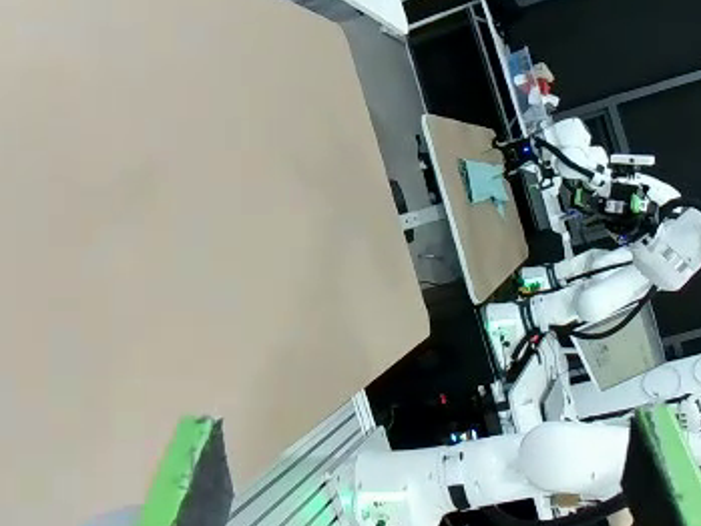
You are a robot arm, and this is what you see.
Operator: Identify the one closer to the camera: point column 266, row 53 or point column 205, row 133.
Robot: point column 205, row 133
Operator: what depth is point column 623, row 137 at
Robot: 15.2 feet
Operator: What is the direct line distance between point column 205, row 133 and point column 440, row 13?
Robot: 13.2 feet
Operator: Hey, which is nearer the camera, point column 475, row 171 or point column 370, row 57?
Robot: point column 475, row 171
Operator: I want to know how far point column 440, row 13 is from the camera.
Robot: 14.7 feet
Operator: Give me the range from the camera to point column 328, row 294.
Robot: 3.2 feet
Operator: Calculate the distance from point column 623, row 137 to point column 328, row 294.
Robot: 13.8 feet
